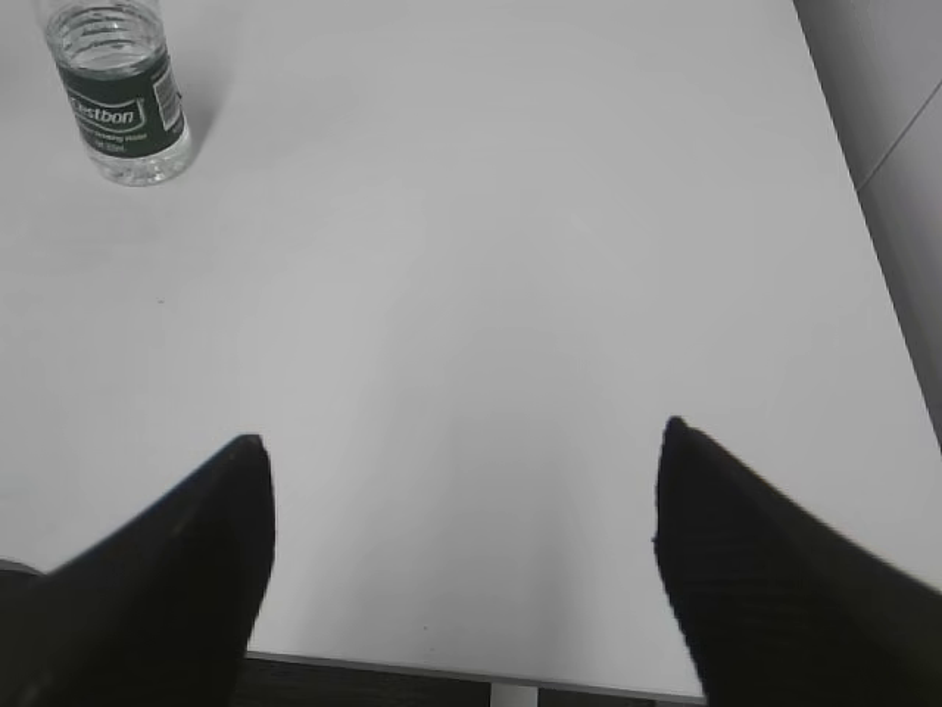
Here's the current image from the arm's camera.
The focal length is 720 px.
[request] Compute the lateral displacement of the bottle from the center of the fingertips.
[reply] left by 188 millimeters
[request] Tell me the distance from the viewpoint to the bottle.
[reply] 409 millimeters
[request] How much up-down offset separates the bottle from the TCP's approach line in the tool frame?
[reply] up by 23 millimeters
